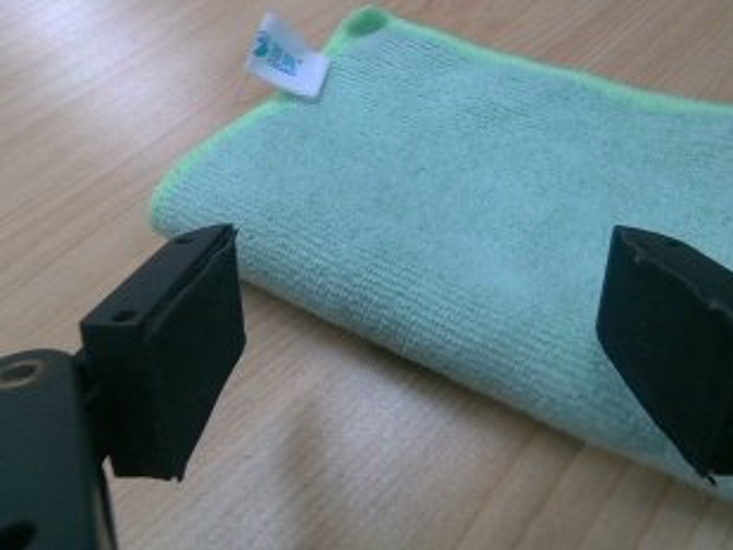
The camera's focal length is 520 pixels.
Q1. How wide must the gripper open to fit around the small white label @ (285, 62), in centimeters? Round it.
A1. 3 cm

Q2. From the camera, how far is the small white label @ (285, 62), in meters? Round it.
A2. 0.18 m

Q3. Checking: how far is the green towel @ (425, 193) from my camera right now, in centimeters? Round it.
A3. 16 cm

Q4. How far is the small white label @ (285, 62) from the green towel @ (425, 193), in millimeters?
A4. 68 mm

